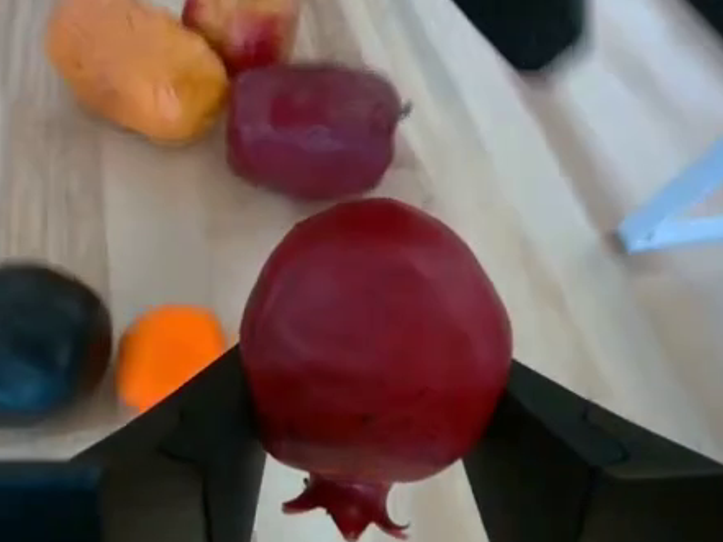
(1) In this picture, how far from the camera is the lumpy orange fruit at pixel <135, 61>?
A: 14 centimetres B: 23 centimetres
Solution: B
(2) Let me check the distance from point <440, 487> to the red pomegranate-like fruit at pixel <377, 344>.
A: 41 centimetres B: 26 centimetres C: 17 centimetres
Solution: C
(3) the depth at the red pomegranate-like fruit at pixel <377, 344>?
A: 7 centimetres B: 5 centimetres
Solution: A
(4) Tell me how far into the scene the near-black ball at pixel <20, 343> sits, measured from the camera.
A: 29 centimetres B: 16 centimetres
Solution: B
